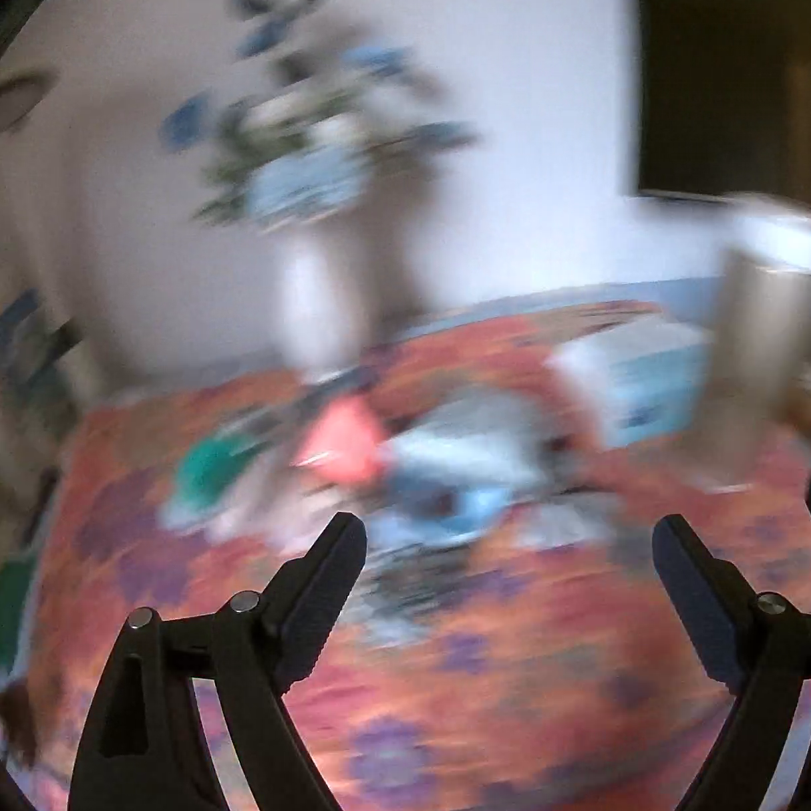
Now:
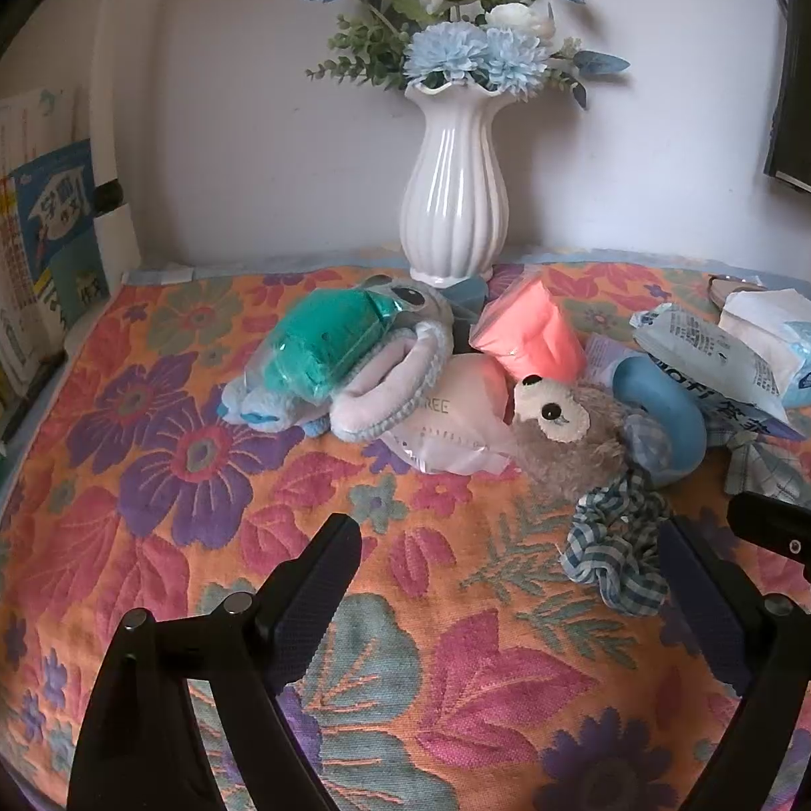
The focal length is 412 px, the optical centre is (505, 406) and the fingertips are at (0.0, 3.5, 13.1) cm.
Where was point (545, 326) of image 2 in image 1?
[348, 436]
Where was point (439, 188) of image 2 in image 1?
[308, 296]
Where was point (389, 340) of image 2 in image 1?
[253, 461]
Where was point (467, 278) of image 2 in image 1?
[346, 369]
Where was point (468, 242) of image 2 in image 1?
[340, 337]
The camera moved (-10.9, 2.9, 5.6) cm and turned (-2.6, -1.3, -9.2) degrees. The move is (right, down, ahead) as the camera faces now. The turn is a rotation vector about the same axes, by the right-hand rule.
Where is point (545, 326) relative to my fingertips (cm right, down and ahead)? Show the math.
Match in image 1: (348, 436)
Lens distortion: small
Without the rotation = (348, 436) rotated by (2.6, 1.3, 9.2) degrees = (357, 393)
Parallax in x = 357 − 545 = -188 px
Pixels from centre = 357 − 505 = -148 px
Depth = (focal length × move right − pixels from centre × move ahead) ÷ parallax = (412 × (-10.9) − (-148) × 5.6) ÷ (-188) = (-4490.8 − (-828.8)) ÷ (-188) = -3662 ÷ (-188) = 19.5 cm
Right of the camera = (x − centre x) × depth ÷ focal length = (545 − 505) × 19.5 ÷ 412 = 1.9 cm
Down from the camera = (y − centre y) × depth ÷ focal length = (326 − 406) × 19.5 ÷ 412 = -3.8 cm
From the fingertips = (right, down, depth) − fingertips = (1.9, -3.8, 19.5) − (0.0, 3.5, 13.1) = (1.9, -7.3, 6.4) cm
Between the fingers? no
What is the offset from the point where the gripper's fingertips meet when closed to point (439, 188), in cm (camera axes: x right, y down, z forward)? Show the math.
Match in image 1: (308, 296)
Lens distortion: too large to triangulate
Estimated depth ≈ 27.6 cm
Right of the camera ≈ -5.0 cm
Down from the camera ≈ -16.4 cm
From the fingertips = (right, down, depth) − fingertips = (-5.0, -16.4, 27.6) − (0.0, 3.5, 13.1) = (-5.0, -19.9, 14.5) cm
Between the fingers? no
